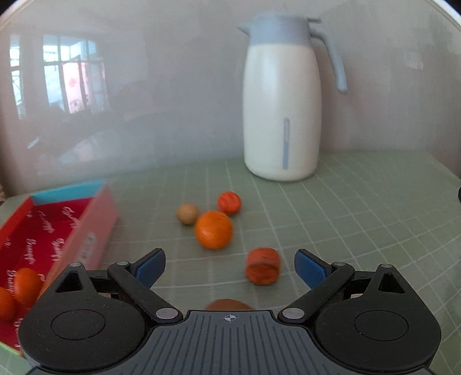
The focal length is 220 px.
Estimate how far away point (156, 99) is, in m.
0.367
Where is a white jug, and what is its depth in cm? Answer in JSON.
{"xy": [282, 94], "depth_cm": 26.2}
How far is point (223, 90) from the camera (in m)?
0.371
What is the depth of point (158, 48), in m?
0.315
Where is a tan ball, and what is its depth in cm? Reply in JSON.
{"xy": [188, 213], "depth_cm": 24.9}
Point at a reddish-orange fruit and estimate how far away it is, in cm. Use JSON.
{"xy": [213, 229], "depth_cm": 20.6}
